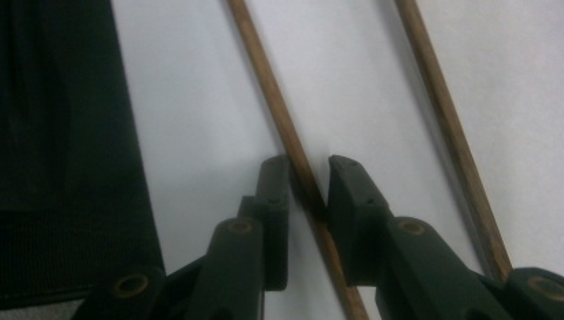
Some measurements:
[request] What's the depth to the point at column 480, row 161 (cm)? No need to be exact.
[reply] 12 cm.
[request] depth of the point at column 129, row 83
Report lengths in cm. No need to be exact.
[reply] 10 cm.
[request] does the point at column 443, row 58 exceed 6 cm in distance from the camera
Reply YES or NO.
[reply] YES.
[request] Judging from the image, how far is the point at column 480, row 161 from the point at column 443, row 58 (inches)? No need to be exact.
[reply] 2 in.
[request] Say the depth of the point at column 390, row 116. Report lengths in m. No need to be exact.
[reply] 0.11 m.
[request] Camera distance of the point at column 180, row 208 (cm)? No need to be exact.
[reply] 11 cm.
